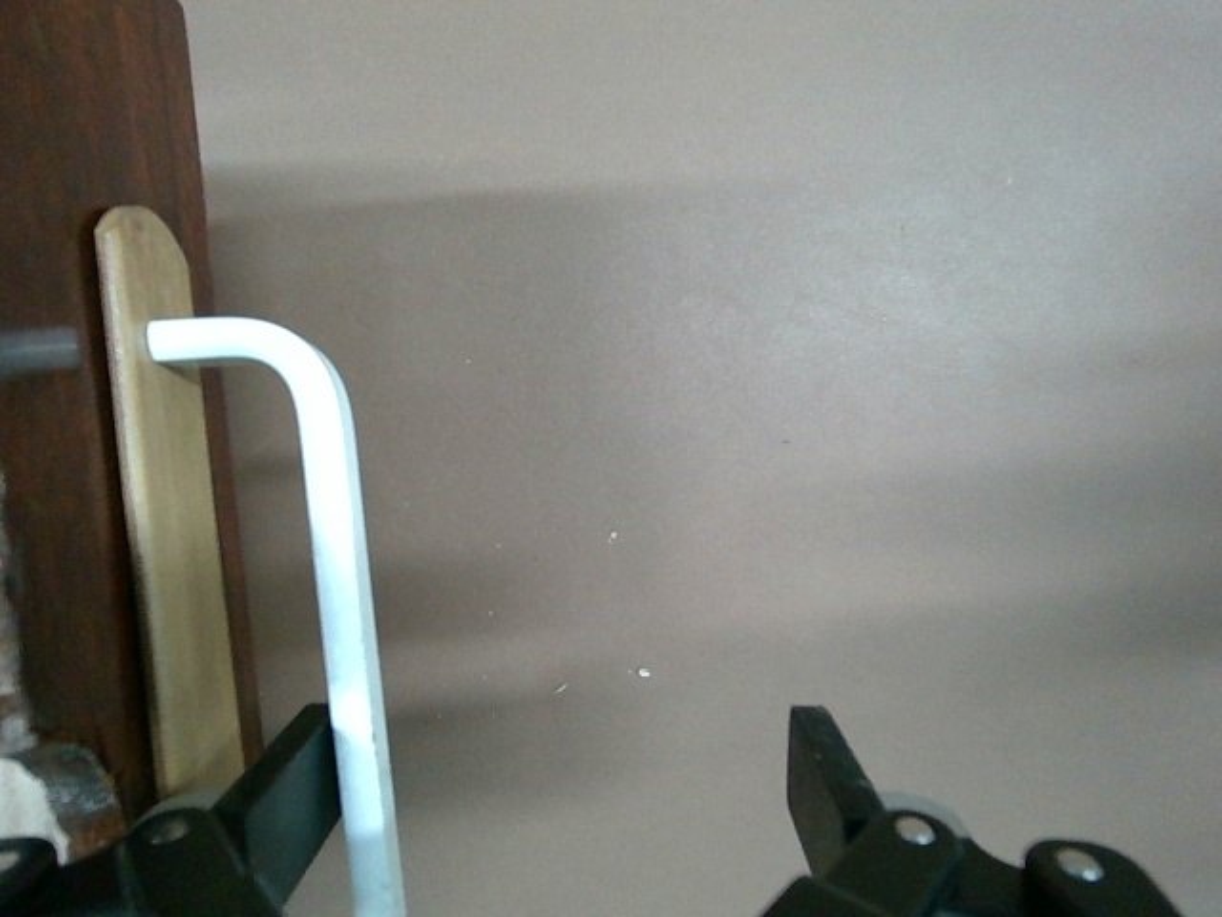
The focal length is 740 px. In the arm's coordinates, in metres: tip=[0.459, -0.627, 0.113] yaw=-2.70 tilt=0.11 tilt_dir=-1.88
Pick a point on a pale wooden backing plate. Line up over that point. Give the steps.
Pale wooden backing plate: at (146, 281)
Where the gripper would land: (567, 624)
Offset right in the image ~ -0.080 m
Offset up in the image ~ 0.099 m
Image right, in the arm's axes = (cos(yaw), sin(yaw)) = (cos(-2.70), sin(-2.70)) = (-0.904, -0.427)
Image up, in the arm's axes = (-sin(yaw), cos(yaw)) = (0.427, -0.904)
Move = offset right * image right + offset up * image up = -0.080 * (-0.904, -0.427) + 0.099 * (0.427, -0.904) = (0.115, -0.055) m
New position = tip + move = (0.459, -0.627) + (0.115, -0.055) = (0.574, -0.682) m
Length of the move = sqrt(0.115**2 + (-0.055)**2) = 0.127 m
Lined up before moving (within 0.02 m)? 0.127 >= 0.02, so no
